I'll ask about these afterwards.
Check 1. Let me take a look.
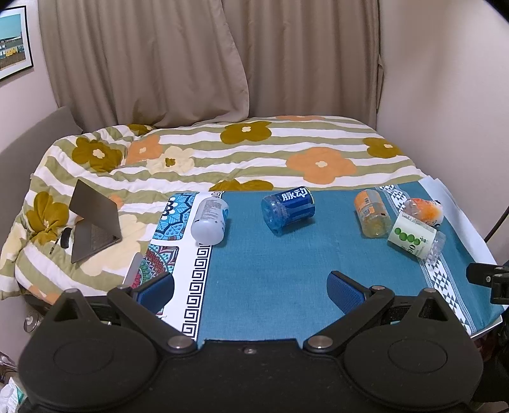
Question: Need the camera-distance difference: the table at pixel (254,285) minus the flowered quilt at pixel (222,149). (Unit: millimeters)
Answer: -736 mm

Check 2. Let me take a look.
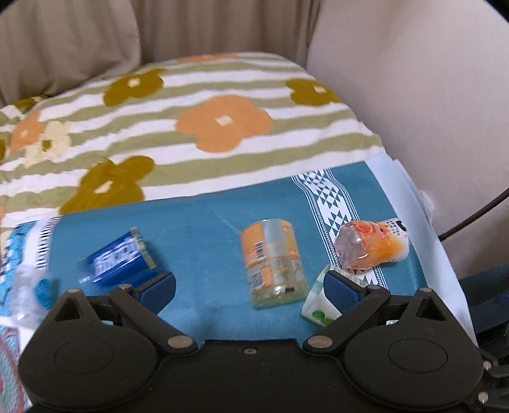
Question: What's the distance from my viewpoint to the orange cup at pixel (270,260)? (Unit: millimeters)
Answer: 223 mm

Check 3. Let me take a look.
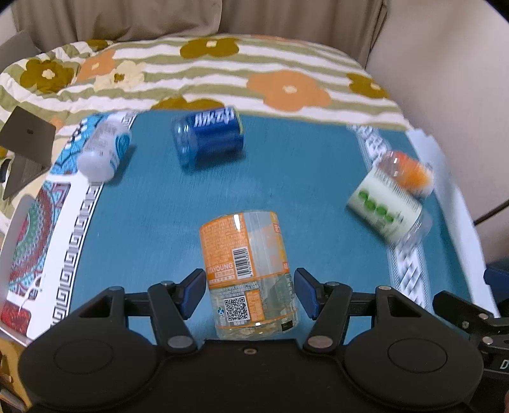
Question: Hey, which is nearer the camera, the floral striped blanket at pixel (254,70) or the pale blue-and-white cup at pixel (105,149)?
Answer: the pale blue-and-white cup

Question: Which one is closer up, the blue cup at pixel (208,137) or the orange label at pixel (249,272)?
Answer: the orange label

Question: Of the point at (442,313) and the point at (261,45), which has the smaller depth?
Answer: the point at (442,313)

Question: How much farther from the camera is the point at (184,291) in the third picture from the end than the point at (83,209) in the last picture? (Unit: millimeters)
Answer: 104 mm

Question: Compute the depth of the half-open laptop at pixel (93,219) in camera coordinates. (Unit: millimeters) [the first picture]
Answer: 654 mm

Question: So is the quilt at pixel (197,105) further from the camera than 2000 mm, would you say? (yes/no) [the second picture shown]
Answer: no

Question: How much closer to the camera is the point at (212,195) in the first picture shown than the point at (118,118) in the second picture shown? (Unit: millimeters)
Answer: 126 mm

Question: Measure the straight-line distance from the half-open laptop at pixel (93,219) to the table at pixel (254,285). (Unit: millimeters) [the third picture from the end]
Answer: 604 mm

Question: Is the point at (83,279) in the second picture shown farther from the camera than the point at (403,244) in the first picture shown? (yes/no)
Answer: no

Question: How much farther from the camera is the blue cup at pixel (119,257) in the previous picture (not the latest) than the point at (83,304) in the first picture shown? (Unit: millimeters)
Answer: 134 mm

